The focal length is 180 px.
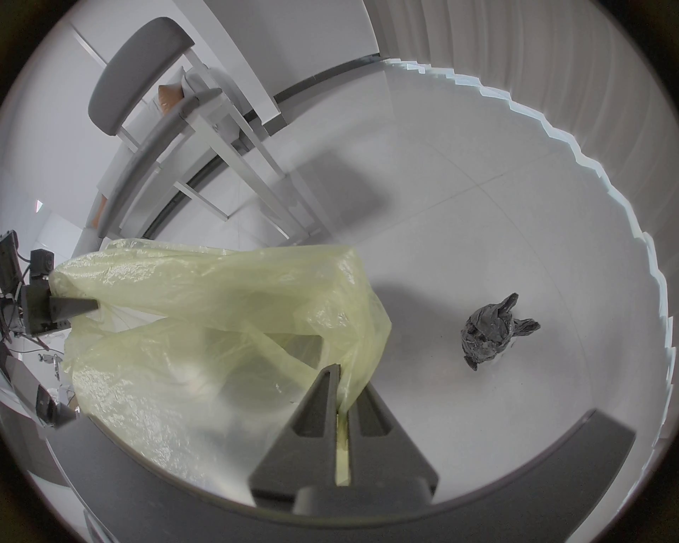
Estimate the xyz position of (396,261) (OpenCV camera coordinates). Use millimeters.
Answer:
(137, -26, 428)

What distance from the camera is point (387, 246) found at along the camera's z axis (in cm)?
44.9

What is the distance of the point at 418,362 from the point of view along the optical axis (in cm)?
33.8

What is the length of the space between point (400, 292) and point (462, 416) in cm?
30.2

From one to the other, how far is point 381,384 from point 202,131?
0.580m

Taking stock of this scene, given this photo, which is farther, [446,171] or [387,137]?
[387,137]

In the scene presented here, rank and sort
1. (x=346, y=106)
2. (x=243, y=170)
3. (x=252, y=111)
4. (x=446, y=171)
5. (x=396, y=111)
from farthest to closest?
(x=252, y=111) → (x=346, y=106) → (x=396, y=111) → (x=446, y=171) → (x=243, y=170)

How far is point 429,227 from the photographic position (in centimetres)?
42.7

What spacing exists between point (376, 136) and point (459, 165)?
353 millimetres

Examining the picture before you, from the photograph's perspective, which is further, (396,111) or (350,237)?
(396,111)

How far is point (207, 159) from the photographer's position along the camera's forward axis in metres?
0.884

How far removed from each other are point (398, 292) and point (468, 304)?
6.21 inches

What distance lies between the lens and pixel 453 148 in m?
0.487

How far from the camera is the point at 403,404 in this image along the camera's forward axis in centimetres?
31.6

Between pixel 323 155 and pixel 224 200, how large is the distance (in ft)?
1.884

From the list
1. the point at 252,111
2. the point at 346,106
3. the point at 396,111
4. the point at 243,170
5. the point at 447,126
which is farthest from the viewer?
the point at 252,111

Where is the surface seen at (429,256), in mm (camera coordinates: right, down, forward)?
(213, -38, 404)

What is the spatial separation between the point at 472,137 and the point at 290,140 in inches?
33.92

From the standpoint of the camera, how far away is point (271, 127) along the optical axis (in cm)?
91.1

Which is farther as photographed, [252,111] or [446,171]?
[252,111]

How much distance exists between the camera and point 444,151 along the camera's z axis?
495 millimetres

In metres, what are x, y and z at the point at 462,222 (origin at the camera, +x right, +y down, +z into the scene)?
(0.311, -0.125, 0.401)

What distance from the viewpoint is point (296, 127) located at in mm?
891
